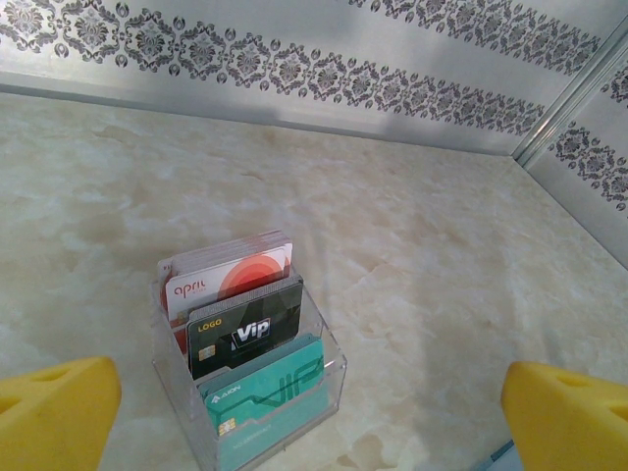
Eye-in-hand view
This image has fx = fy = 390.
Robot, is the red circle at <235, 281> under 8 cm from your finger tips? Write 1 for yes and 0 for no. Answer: 0
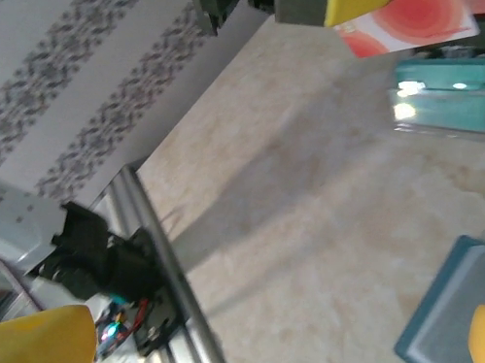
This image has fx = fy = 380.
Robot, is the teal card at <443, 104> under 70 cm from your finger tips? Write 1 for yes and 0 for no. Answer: 1
